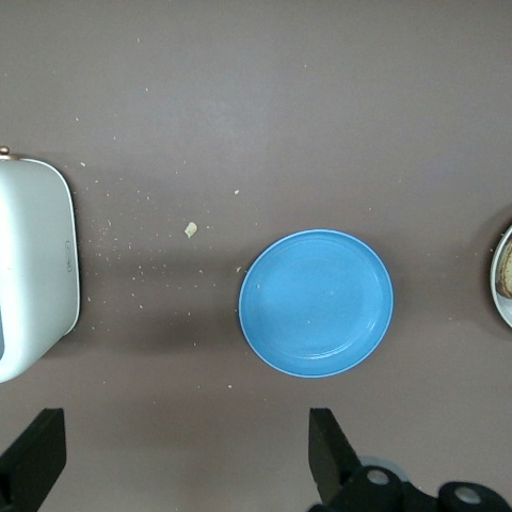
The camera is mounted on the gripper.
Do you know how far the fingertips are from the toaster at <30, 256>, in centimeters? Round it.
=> 30 centimeters in a straight line.
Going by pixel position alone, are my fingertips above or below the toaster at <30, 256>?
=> In the picture, the fingertips are below the toaster at <30, 256>.
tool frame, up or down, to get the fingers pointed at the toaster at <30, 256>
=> It's up in the gripper's frame.
